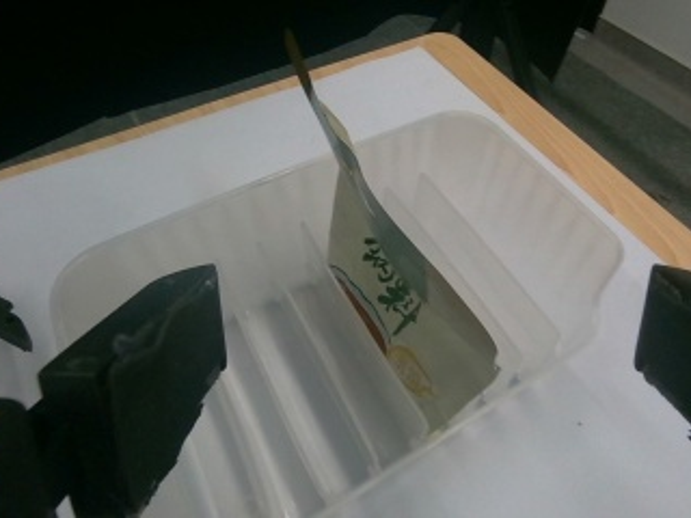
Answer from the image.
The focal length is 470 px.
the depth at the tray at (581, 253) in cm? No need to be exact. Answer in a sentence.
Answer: From the viewpoint of this photo, the tray at (581, 253) is 23 cm away.
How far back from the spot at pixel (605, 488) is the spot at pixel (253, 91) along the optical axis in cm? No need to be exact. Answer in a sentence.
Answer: Along the viewing axis, the spot at pixel (253, 91) lies beyond the spot at pixel (605, 488) by 23 cm.
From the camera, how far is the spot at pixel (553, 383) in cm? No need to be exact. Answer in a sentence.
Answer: The estimated depth of the spot at pixel (553, 383) from the camera is 26 cm.
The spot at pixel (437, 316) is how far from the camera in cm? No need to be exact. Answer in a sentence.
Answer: The scene depth at the spot at pixel (437, 316) is 18 cm.
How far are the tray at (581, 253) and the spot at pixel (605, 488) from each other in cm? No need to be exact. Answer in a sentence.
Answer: The distance separating the tray at (581, 253) and the spot at pixel (605, 488) is roughly 12 cm.
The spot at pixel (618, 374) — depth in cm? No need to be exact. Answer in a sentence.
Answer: The distance from the camera to the spot at pixel (618, 374) comes out to 26 cm.
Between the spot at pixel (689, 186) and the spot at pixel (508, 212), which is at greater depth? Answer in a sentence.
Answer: Between the spot at pixel (689, 186) and the spot at pixel (508, 212), the greater distance from the camera belongs to the spot at pixel (689, 186).
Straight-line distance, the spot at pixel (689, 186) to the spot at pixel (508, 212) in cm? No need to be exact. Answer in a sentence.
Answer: The estimated distance from the spot at pixel (508, 212) to the spot at pixel (689, 186) is 126 cm.
